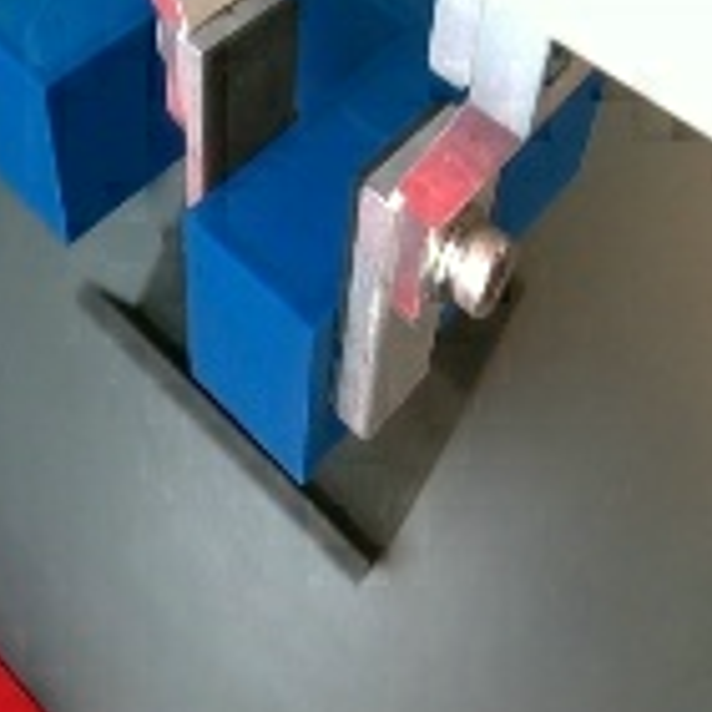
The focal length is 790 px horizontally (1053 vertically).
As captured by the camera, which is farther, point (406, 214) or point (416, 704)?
point (416, 704)

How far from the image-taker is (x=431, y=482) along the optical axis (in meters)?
0.291

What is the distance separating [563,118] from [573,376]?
4.46 inches

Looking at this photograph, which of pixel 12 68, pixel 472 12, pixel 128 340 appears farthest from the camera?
pixel 128 340

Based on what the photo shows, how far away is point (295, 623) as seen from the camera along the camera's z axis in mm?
293

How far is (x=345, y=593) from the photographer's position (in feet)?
0.957

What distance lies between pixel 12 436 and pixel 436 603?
0.179 metres

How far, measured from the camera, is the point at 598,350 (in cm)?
28.8

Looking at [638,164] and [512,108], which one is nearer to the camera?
[512,108]

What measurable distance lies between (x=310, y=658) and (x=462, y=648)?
56 millimetres

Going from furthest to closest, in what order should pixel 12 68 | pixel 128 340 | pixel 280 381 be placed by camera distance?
pixel 128 340 > pixel 12 68 > pixel 280 381

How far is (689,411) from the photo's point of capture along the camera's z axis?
0.283 meters

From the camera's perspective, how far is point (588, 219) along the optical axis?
0.959 feet

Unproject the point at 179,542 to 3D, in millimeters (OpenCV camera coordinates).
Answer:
(-69, 55, 302)

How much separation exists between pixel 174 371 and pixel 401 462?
8.5 centimetres

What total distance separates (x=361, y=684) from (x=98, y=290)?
143mm

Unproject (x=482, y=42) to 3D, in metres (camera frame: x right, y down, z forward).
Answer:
(0.017, -0.033, 0.118)

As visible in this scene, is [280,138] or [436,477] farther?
[436,477]

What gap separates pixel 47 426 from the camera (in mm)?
313

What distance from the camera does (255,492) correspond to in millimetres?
299

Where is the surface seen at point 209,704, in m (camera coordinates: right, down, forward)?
(-0.057, 0.101, 0.295)

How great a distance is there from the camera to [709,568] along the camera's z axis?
277 mm

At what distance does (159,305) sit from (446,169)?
0.204 meters
